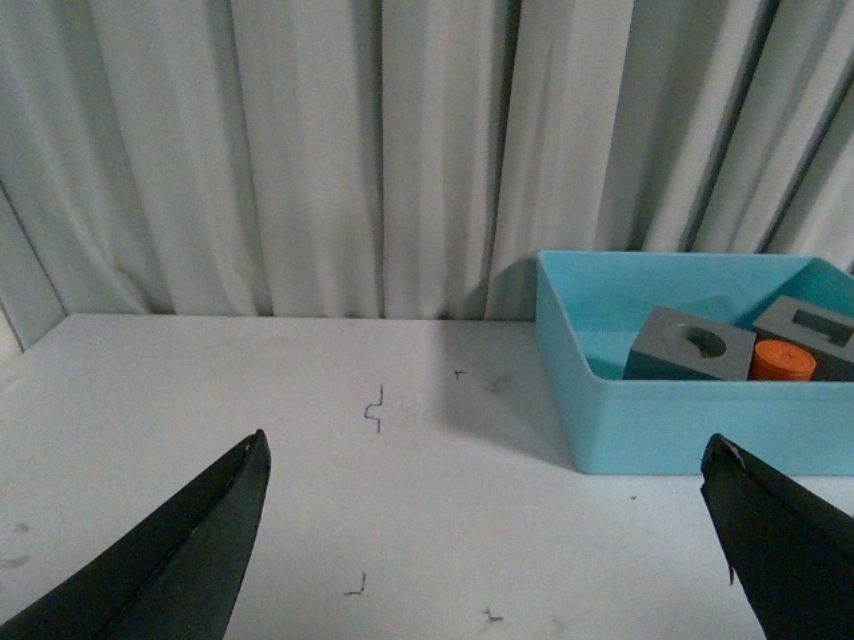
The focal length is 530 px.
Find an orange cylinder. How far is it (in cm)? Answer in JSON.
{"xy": [778, 359], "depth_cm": 44.6}
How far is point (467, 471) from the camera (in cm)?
44.2
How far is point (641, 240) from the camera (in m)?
0.592
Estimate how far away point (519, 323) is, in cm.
64.1
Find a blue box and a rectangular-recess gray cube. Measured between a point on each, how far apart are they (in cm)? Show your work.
Blue box: at (627, 426), depth ≈ 39.8 cm
Rectangular-recess gray cube: at (677, 346), depth ≈ 46.0 cm
Difference across the image ≈ 8.8 cm
Depth difference = 46.0 - 39.8 = 6.2 cm
Straight-line distance = sqrt(difference across the image^2 + depth difference^2) = sqrt(8.8^2 + 6.2^2) = 10.8 cm
